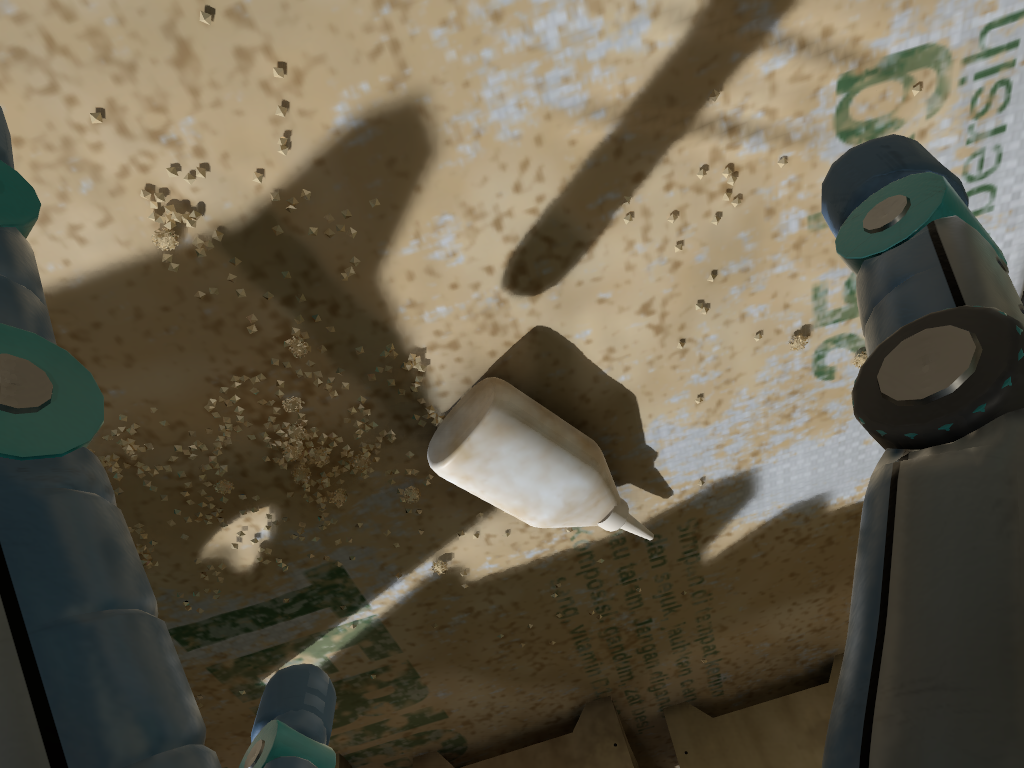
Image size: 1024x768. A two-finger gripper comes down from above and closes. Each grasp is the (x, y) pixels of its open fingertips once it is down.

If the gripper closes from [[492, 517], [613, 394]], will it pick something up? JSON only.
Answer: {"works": true}

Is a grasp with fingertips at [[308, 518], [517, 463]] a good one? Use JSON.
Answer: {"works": false, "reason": "finger_hits_object"}

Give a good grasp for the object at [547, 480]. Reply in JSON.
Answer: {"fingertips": [[507, 518], [624, 413]]}

